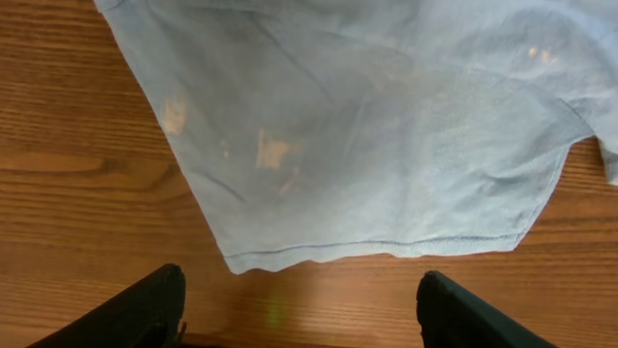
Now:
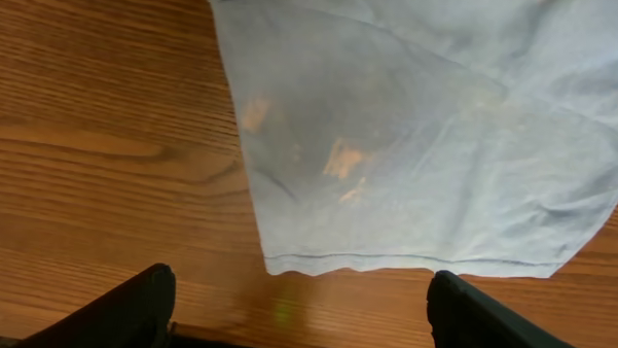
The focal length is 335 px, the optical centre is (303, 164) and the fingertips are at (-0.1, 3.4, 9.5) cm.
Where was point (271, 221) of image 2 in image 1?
[222, 220]
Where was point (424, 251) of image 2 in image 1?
[378, 236]
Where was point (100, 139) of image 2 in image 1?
[45, 158]
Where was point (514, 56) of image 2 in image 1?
[405, 22]
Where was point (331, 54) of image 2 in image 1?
[229, 47]
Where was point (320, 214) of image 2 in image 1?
[266, 208]
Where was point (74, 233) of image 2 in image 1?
[47, 251]
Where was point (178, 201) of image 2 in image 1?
[131, 210]
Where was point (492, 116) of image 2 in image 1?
[407, 87]
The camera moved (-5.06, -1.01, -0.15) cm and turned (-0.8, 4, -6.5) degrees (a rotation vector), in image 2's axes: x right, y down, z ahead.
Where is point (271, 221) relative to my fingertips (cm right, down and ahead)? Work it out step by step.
Same point in image 1: (222, 220)
Lens distortion: small
Without the rotation = (222, 220) rotated by (0.8, -4, 6.5) degrees = (191, 205)
Parallax in x = 191 - 271 = -80 px
Pixels from centre = 191 - 303 = -112 px
Depth = (focal length * move right - pixels from centre * move ahead) / parallax = (335 * (-5.06) - (-112) * (-0.15)) / (-80) = (-1695.1 - 16.8) / (-80) = -1711.9 / (-80) = 21.4 cm
Right of the camera = (x - centre x) * depth / focal length = (271 - 303) * 21.4 / 335 = -2.0 cm
Down from the camera = (y - centre y) * depth / focal length = (221 - 164) * 21.4 / 335 = 3.6 cm
From the fingertips = (right, down, depth) - fingertips = (-2.0, 3.6, 21.4) - (-0.1, 3.4, 9.5) = (-1.9, 0.2, 11.9) cm
Between the fingers? no
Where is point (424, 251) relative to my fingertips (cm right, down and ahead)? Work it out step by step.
Same point in image 1: (378, 236)
Lens distortion: small
Without the rotation = (378, 236) rotated by (0.8, -4, 6.5) degrees = (345, 237)
Parallax in x = 345 - 424 = -79 px
Pixels from centre = 345 - 303 = 42 px
Depth = (focal length * move right - pixels from centre * move ahead) / parallax = (335 * (-5.06) - 42 * (-0.15)) / (-79) = (-1695.1 - (-6.3)) / (-79) = -1688.8 / (-79) = 21.4 cm
Right of the camera = (x - centre x) * depth / focal length = (424 - 303) * 21.4 / 335 = 7.7 cm
Down from the camera = (y - centre y) * depth / focal length = (251 - 164) * 21.4 / 335 = 5.6 cm
From the fingertips = (right, down, depth) - fingertips = (7.7, 5.6, 21.4) - (-0.1, 3.4, 9.5) = (7.8, 2.2, 11.9) cm
Between the fingers? no
